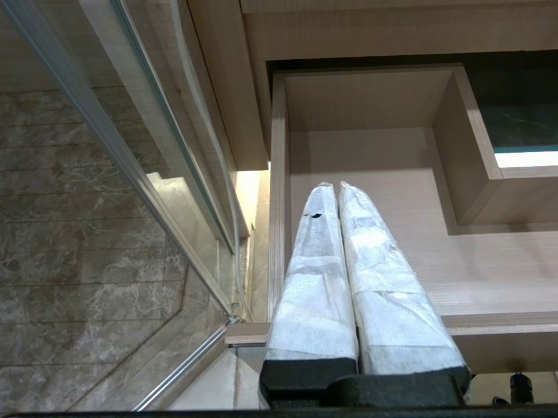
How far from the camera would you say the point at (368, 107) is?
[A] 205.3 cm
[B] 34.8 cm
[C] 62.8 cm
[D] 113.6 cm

[C]

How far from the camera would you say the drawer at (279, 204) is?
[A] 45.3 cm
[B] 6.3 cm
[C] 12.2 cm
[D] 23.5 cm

[A]

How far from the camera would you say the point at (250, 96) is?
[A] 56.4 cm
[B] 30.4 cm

[A]

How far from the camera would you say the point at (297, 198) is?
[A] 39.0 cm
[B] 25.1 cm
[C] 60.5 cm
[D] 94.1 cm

[C]

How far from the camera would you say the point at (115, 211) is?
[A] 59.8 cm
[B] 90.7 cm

[B]

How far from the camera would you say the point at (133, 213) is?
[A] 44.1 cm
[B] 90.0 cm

[B]

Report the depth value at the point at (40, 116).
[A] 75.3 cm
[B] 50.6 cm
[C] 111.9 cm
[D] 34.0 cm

[C]

